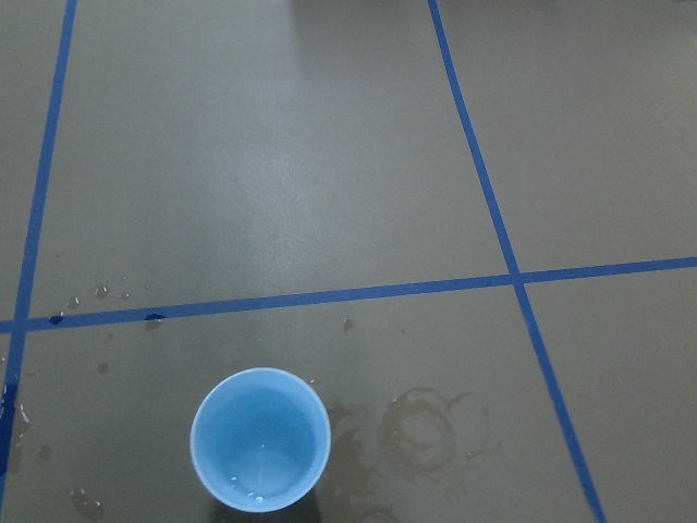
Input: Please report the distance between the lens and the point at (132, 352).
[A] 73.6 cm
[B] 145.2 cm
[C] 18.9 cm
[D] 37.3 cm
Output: [D]
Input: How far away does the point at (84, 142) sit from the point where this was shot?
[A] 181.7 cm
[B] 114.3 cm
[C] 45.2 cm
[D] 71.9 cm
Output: [C]
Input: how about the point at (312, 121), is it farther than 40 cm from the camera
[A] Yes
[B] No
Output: [A]
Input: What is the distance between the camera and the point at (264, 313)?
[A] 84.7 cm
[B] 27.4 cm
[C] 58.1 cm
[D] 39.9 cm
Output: [D]
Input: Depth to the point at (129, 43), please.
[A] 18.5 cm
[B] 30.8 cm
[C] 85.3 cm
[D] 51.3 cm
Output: [D]
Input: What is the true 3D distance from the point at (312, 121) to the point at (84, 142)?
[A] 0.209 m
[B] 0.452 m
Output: [A]
